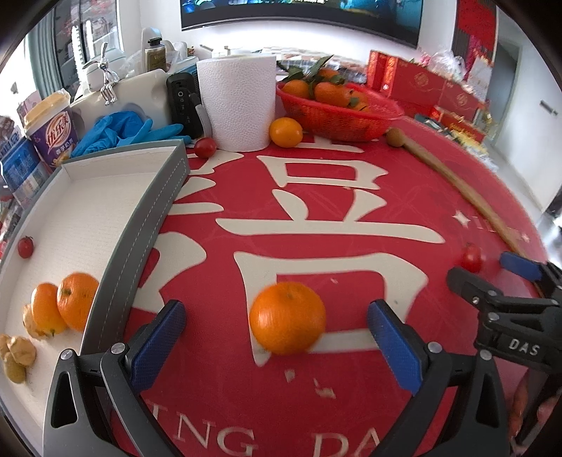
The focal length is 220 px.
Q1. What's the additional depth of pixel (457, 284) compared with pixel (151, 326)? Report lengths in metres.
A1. 0.028 metres

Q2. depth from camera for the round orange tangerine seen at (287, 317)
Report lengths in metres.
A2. 0.083 metres

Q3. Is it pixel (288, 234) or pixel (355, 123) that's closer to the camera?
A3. pixel (288, 234)

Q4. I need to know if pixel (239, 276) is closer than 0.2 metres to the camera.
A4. yes

